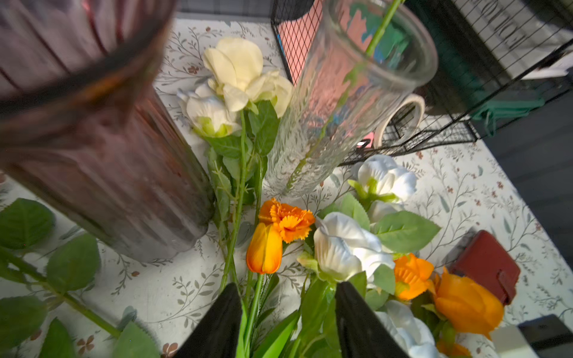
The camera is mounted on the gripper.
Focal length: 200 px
Someone who gets it right says the tape roll is on which side of the gripper in the camera view, right or left?
right

Should the operator aim the camera further right or left to frame the tape roll in the middle?
right

If the image's left-right axis were reversed, which side of the white rose @ (349, 252) would the red wallet be on: right or left?
left

Which appears later when sweeping across the photo from right to left, the red wallet or the white rose @ (349, 252)?
the white rose

A time-of-flight sensor at the camera times light round trips. Which gives the longer round trip: the red wallet or the white rose @ (349, 252)?
the red wallet

